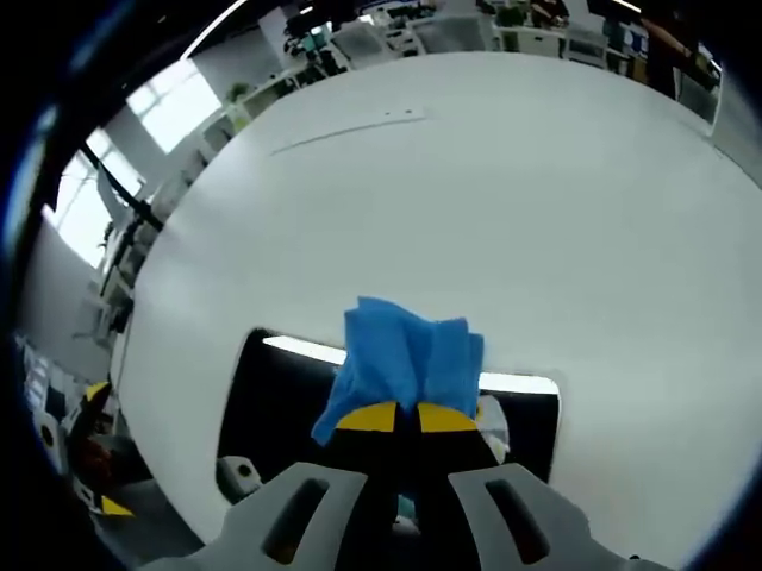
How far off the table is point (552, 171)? 0.0 cm.
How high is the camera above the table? 14.5 cm.
